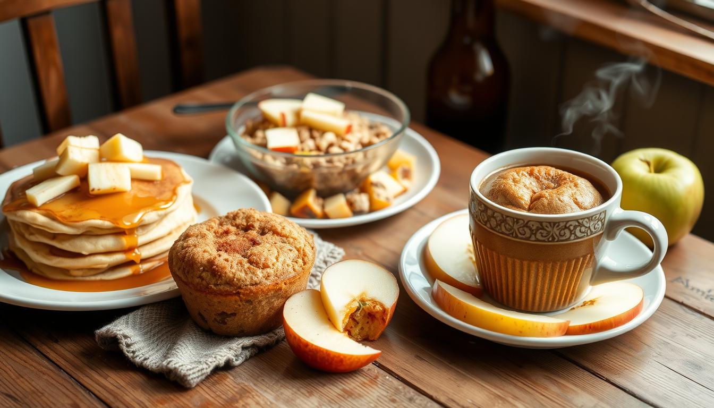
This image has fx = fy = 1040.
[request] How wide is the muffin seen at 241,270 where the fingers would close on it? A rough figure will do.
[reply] 9 centimeters
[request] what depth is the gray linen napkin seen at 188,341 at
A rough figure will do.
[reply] 66 centimeters
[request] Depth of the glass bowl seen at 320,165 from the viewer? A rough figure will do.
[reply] 81 centimeters
